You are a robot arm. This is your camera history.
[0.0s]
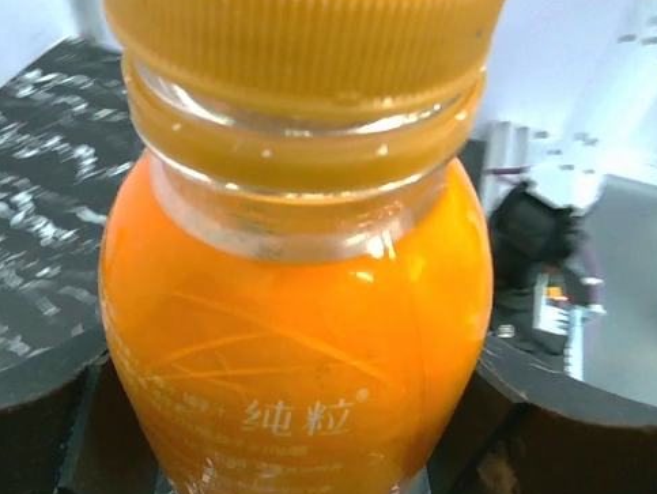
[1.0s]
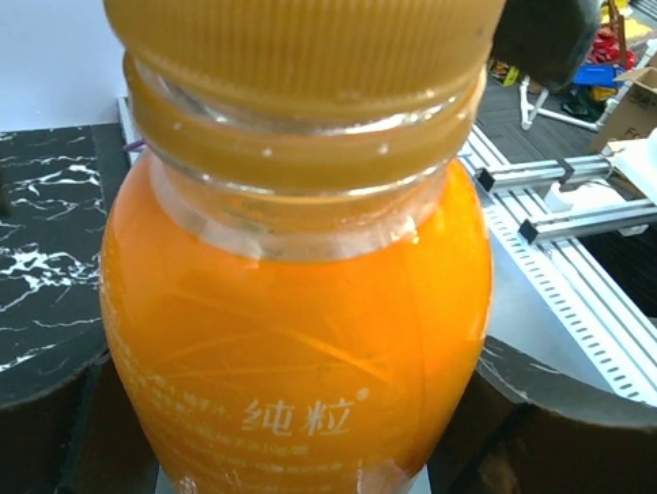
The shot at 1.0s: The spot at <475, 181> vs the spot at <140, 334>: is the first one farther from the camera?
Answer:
Yes.
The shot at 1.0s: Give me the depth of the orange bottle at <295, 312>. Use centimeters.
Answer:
6.5 cm.
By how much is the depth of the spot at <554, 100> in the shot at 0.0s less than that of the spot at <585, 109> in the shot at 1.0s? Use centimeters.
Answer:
185.3 cm.
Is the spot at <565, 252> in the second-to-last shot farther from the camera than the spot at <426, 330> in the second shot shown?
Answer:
Yes.
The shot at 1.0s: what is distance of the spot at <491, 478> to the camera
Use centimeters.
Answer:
8.7 cm.
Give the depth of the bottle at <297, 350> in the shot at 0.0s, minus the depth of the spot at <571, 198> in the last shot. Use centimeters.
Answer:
-76.9 cm.
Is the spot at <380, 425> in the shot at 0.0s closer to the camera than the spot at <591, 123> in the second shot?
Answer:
Yes.
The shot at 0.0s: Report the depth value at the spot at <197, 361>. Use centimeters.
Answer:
6.9 cm.
